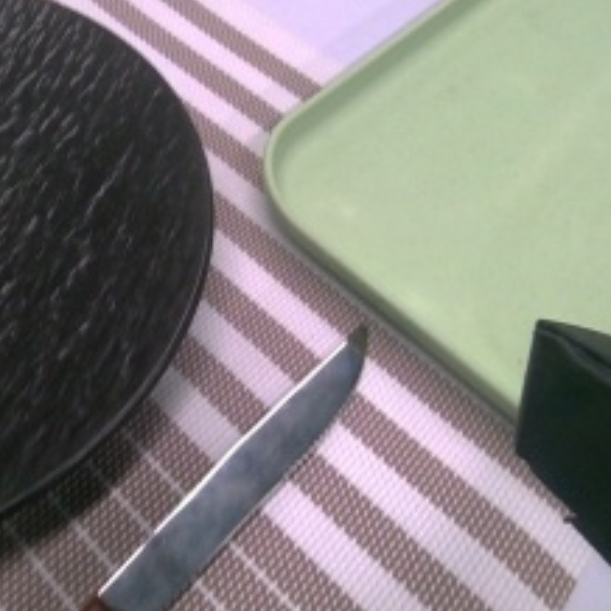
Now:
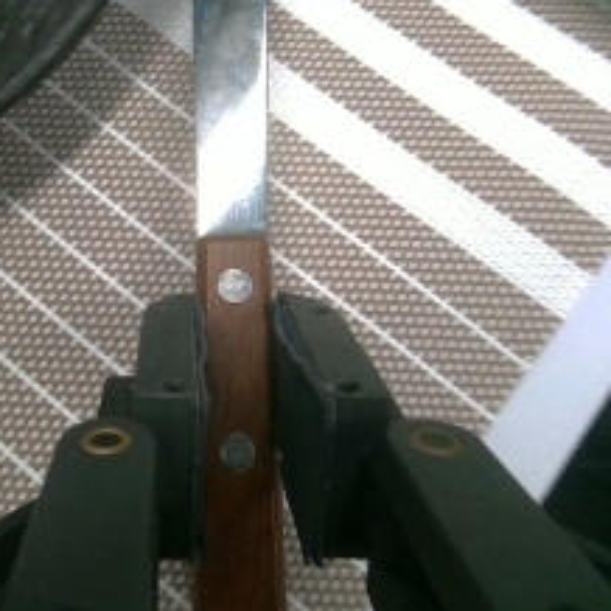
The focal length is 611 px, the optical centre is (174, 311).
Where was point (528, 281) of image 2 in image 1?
out of view
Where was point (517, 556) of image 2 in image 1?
on the gripper
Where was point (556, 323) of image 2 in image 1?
out of view
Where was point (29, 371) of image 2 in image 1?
out of view
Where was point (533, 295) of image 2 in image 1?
out of view
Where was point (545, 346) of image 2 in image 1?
out of view
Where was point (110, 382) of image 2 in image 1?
out of view
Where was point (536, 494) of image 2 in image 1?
out of view
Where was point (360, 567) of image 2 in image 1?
out of view
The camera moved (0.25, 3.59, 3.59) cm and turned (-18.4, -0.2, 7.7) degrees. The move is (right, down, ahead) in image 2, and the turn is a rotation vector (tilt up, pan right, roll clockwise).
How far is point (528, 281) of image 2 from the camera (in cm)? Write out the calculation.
In image 1: out of view, so can't triangulate
Depth by eye ≈ 12.4 cm
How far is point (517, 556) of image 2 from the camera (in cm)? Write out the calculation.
In image 1: it moves with the camera, so can't triangulate
Depth by eye ≈ 5.3 cm
